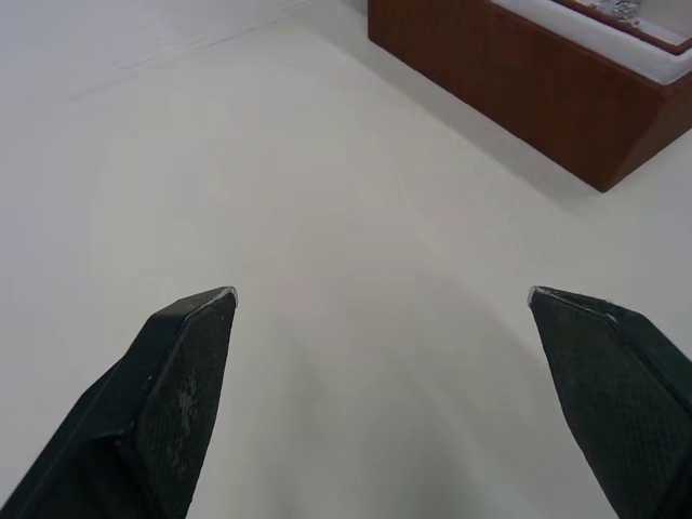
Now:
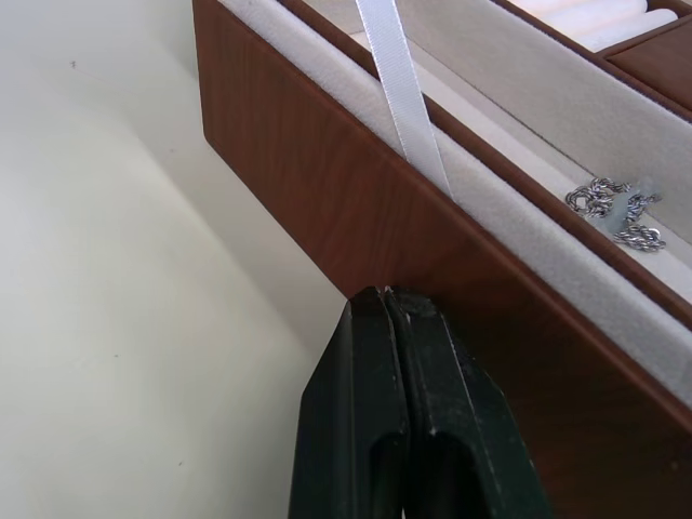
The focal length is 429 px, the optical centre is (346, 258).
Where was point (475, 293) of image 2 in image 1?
[521, 46]
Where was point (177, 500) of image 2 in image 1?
[397, 164]
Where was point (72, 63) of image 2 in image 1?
[294, 17]
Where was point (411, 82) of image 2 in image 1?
out of view
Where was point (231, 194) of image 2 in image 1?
[394, 63]
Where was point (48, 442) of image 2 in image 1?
[341, 150]
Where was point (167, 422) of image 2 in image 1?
[386, 143]
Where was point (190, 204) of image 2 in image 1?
[374, 70]
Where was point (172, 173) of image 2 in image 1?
[361, 58]
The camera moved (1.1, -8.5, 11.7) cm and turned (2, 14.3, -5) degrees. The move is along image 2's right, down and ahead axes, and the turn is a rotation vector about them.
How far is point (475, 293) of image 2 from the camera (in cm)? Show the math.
In image 1: (521, 46)
Lens distortion: small
With the camera's turn undone = (521, 46) rotated by (-2, -14.3, 5) degrees = (419, 88)
Parallax in y = 88 - 293 = -205 px
Pixels from centre = 88 - 258 = -170 px
Depth = (focal length * move down - pixels from centre * move ahead) / parallax = (429 * (-8.5) - (-170) * 11.7) / (-205) = (-3646.5 - (-1989)) / (-205) = -1657.5 / (-205) = 8.1 cm
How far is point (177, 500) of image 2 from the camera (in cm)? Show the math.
In image 1: (397, 164)
Lens distortion: small
With the camera's turn undone = (397, 164) rotated by (-2, -14.3, 5) degrees = (297, 180)
Parallax in y = 180 - 500 = -320 px
Pixels from centre = 180 - 258 = -78 px
Depth = (focal length * move down - pixels from centre * move ahead) / parallax = (429 * (-8.5) - (-78) * 11.7) / (-320) = (-3646.5 - (-912.6)) / (-320) = -2733.9 / (-320) = 8.5 cm
